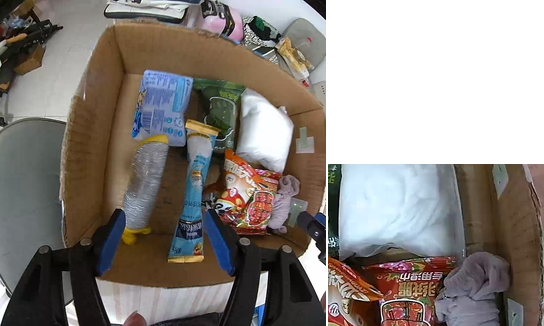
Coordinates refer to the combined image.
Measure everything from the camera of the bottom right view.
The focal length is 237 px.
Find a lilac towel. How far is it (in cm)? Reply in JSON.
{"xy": [476, 316], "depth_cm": 17.9}
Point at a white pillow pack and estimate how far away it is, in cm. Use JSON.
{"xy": [395, 208], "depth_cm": 17.2}
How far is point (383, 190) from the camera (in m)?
0.171
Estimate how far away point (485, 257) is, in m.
0.179
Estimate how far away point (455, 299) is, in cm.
18.2
